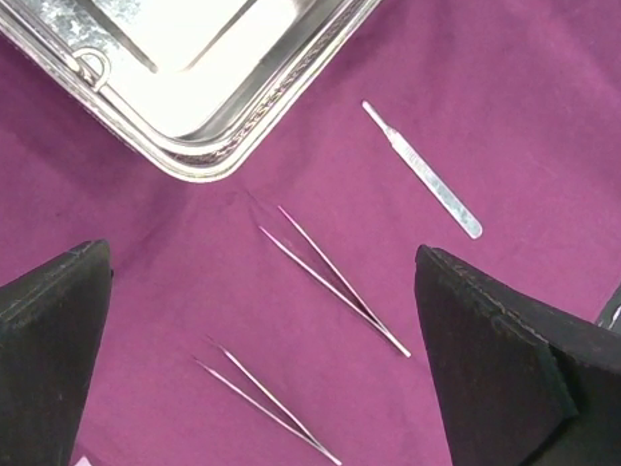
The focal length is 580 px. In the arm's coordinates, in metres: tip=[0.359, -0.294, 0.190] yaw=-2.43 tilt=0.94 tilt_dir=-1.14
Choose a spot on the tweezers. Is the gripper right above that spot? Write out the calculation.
Tweezers: at (355, 301)
Where the gripper would land: (149, 222)
Error right in the image ~ 0.126 m
Error up in the image ~ -0.051 m
Image right, in the arm's axes = (cos(yaw), sin(yaw)) = (cos(-2.43), sin(-2.43)) = (-0.757, -0.653)
Image up, in the arm's axes = (-sin(yaw), cos(yaw)) = (0.653, -0.757)
Move = error right * image right + error up * image up = 0.126 * (-0.757, -0.653) + (-0.051) * (0.653, -0.757) = (-0.129, -0.044) m
New position = tip + move = (0.359, -0.294) + (-0.129, -0.044) = (0.230, -0.338) m
Length of the move = sqrt((-0.129)**2 + (-0.044)**2) = 0.136 m
Lined up (within 0.02 m)? 0.136 >= 0.02, so no
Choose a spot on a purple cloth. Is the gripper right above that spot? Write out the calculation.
Purple cloth: at (564, 47)
Where the gripper would land: (149, 222)
Error right in the image ~ 0.294 m
Error up in the image ~ 0.120 m
Image right, in the arm's axes = (cos(yaw), sin(yaw)) = (cos(-2.43), sin(-2.43)) = (-0.757, -0.653)
Image up, in the arm's axes = (-sin(yaw), cos(yaw)) = (0.653, -0.757)
Move = error right * image right + error up * image up = 0.294 * (-0.757, -0.653) + 0.120 * (0.653, -0.757) = (-0.144, -0.283) m
New position = tip + move = (0.359, -0.294) + (-0.144, -0.283) = (0.215, -0.577) m
Length of the move = sqrt((-0.144)**2 + (-0.283)**2) = 0.318 m
Lined up (within 0.02 m)? 0.318 >= 0.02, so no
